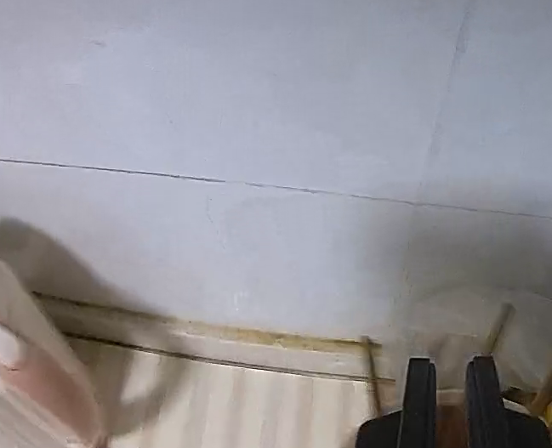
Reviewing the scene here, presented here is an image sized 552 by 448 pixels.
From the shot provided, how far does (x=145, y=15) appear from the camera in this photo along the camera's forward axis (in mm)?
244

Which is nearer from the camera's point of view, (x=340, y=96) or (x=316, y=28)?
(x=316, y=28)

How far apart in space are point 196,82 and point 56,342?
260 millimetres

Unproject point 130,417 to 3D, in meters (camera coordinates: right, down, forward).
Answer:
(-0.148, 0.176, 0.460)

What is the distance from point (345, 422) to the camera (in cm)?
44.9

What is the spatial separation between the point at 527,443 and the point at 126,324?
1.497ft

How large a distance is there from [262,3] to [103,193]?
0.189 metres

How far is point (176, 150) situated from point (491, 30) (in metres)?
0.191

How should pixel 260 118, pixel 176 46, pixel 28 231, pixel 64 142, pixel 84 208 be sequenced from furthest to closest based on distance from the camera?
pixel 28 231, pixel 84 208, pixel 64 142, pixel 260 118, pixel 176 46

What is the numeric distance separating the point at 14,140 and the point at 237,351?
10.62 inches

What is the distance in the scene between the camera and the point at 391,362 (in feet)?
1.463

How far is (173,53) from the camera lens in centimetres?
25.9

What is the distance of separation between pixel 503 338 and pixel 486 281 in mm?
50

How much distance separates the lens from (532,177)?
270 millimetres

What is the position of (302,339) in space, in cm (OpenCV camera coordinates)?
(2.1, 10.2, 45.9)

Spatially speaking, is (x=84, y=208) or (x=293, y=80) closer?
(x=293, y=80)

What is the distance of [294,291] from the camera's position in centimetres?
40.5

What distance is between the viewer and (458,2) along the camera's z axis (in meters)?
0.205

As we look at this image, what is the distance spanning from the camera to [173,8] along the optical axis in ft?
0.782

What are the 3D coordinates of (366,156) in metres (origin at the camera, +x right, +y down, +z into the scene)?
(0.050, -0.038, 0.287)

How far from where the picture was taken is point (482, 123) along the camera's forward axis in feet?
0.824

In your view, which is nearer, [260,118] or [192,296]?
[260,118]

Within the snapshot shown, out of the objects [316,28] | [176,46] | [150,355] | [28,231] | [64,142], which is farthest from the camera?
[150,355]
